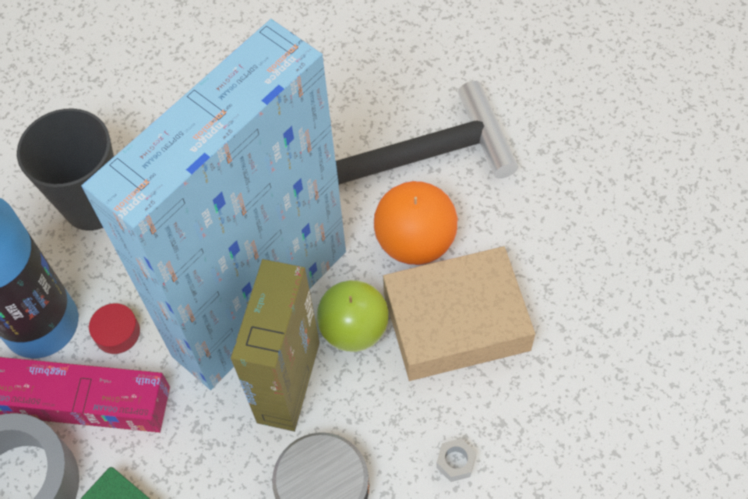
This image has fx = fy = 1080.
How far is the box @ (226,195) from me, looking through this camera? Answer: 816 millimetres.
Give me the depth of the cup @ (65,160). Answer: 1096 millimetres.
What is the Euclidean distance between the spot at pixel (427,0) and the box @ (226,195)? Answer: 514 millimetres.
